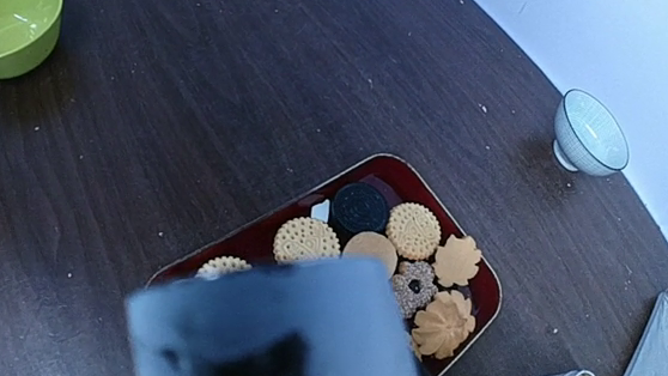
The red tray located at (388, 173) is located 10in from the end effector's fingertips.
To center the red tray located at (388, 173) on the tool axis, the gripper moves 3in right and 3in down.
